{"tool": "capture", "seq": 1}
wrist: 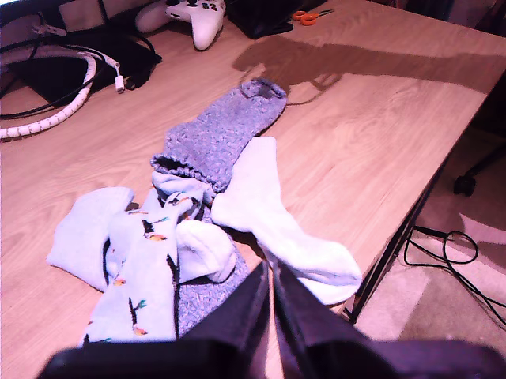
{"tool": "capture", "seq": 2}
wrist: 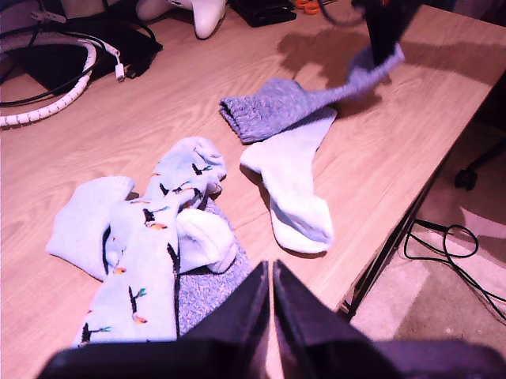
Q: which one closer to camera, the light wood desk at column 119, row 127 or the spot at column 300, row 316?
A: the spot at column 300, row 316
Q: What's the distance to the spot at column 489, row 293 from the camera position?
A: ~108.7 centimeters
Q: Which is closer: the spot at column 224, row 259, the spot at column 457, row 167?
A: the spot at column 224, row 259
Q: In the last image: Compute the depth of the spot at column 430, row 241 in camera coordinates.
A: ~120.3 centimeters
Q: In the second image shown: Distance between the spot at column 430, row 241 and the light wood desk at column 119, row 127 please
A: ~109.1 centimeters
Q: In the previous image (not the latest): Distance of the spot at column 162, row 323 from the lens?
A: ~24.9 centimeters
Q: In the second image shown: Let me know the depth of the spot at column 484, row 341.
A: ~100.2 centimeters
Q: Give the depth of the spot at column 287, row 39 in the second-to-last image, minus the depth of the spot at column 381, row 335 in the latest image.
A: -37.1 centimeters
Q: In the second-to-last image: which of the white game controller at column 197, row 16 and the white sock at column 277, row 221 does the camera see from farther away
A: the white game controller
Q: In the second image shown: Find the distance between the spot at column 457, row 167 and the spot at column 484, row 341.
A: ~69.9 centimeters
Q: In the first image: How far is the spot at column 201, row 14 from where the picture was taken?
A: ~59.6 centimeters
